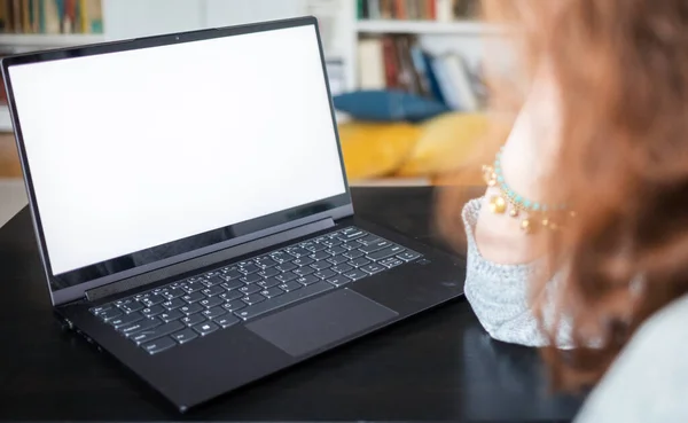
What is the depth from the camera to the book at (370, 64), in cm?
296.9
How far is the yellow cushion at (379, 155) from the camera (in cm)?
244.3
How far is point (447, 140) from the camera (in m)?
2.410
